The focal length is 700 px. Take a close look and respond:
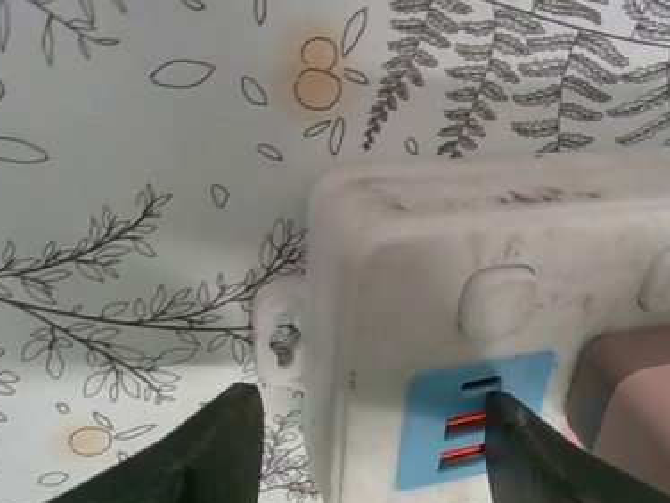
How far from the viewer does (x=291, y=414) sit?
172 millimetres

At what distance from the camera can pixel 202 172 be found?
13.6 cm

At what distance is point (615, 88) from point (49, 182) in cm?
11.7

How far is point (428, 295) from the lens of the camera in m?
0.123

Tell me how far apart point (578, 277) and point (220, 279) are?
72 mm

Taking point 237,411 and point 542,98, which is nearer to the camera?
point 237,411

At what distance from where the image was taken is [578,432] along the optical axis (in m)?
0.145

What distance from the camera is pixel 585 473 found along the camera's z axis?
9.1 cm

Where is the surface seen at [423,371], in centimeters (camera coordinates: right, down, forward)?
(1.7, 2.3, 13.1)

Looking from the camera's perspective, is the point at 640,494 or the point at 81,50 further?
the point at 81,50

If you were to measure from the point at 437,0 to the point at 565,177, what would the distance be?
0.138 feet

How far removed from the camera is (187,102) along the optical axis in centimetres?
12.9

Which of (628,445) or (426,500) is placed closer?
(628,445)

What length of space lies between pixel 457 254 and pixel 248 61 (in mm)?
50

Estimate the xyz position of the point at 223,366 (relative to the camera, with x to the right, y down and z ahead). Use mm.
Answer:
(-25, 26, 159)

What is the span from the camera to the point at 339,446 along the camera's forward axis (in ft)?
0.447

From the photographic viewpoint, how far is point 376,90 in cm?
13.7

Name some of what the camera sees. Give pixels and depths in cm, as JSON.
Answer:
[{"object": "strip", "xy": [606, 241], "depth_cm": 12.9}, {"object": "blue socket", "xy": [469, 411], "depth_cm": 14.0}]
